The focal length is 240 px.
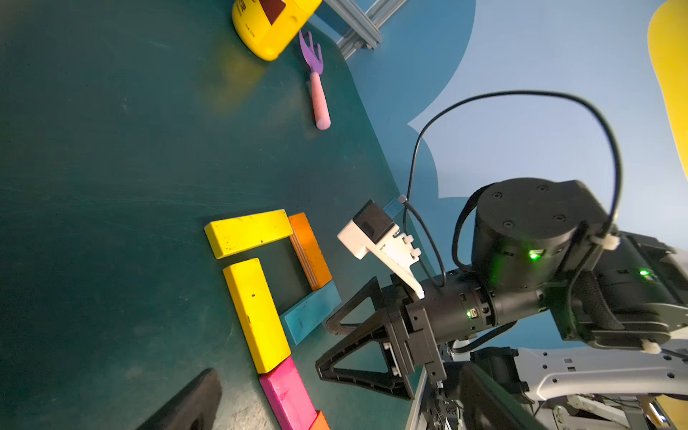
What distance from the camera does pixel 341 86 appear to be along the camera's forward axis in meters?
0.53

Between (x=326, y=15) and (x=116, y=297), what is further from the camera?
(x=326, y=15)

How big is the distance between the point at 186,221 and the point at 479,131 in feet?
2.01

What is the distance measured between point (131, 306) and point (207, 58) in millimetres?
243

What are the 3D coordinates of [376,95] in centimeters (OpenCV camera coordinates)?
(9.4, -32.4, 62.6)

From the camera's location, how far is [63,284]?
0.439 feet

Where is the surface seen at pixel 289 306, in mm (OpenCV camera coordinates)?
(-53, 75, 249)

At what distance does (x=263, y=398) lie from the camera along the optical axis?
7.90 inches

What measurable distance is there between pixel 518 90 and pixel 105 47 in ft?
2.17

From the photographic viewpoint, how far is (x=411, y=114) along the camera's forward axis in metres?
0.60

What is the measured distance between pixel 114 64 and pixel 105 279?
0.516ft

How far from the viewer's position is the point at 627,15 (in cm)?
42.7

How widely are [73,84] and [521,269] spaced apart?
13.04 inches

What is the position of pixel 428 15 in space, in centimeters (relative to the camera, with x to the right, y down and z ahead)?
(19.8, -44.6, 53.9)

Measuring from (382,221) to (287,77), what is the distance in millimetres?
292

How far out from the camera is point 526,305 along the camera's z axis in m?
0.20

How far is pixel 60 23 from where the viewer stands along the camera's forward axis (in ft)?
0.55

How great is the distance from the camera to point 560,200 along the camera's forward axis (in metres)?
0.17

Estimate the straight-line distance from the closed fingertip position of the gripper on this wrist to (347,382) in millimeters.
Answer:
126

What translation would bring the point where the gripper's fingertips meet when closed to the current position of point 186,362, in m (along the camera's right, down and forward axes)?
(-0.107, 0.036, 0.072)

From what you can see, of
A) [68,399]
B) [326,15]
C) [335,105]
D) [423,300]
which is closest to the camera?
[68,399]

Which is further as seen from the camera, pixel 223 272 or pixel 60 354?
pixel 223 272

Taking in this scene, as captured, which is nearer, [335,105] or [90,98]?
[90,98]

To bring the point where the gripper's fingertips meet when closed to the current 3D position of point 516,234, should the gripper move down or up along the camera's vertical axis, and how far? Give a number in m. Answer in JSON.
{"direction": "up", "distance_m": 0.047}

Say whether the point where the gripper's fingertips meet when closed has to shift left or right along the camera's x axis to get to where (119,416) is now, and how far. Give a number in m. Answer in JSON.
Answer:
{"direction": "left", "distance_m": 0.125}

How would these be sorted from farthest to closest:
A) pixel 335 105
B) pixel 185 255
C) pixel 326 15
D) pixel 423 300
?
1. pixel 326 15
2. pixel 335 105
3. pixel 423 300
4. pixel 185 255

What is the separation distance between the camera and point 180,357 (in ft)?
0.54
